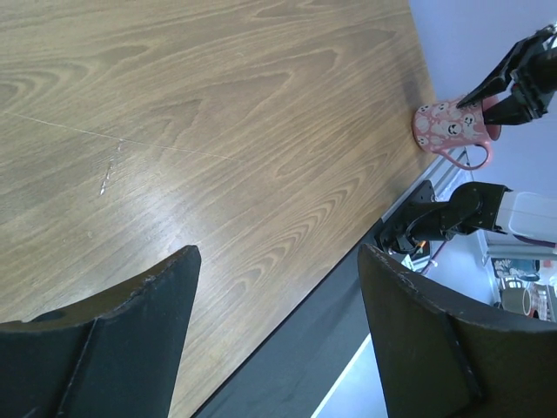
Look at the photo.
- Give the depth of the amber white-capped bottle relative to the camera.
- I can't see the amber white-capped bottle here.
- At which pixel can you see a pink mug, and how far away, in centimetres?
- <448, 126>, 56.3 cm
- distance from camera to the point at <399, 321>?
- 9.7 cm
